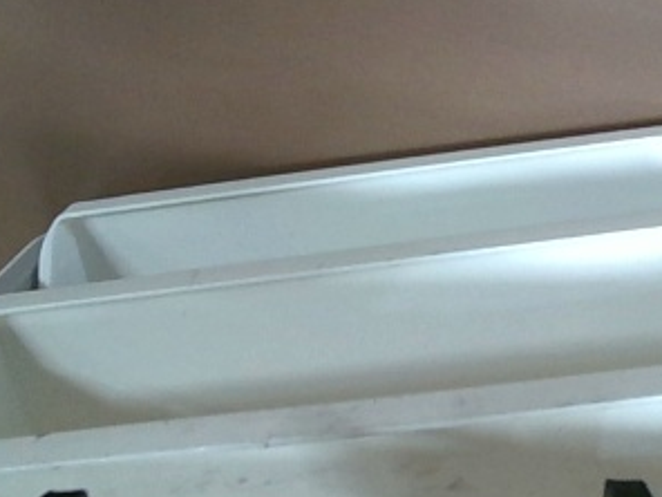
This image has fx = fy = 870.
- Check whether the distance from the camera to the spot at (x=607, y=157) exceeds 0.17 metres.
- Yes.
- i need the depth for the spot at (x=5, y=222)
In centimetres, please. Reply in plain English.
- Looking through the camera, the spot at (x=5, y=222) is about 35.0 centimetres away.
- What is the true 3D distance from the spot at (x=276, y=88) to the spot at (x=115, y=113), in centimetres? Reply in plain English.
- The segment joining the spot at (x=276, y=88) and the spot at (x=115, y=113) has a length of 6.1 centimetres.
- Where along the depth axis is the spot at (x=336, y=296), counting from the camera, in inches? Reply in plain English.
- From the viewpoint of this photo, the spot at (x=336, y=296) is 10.1 inches away.
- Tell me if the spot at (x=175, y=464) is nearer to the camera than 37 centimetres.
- Yes.
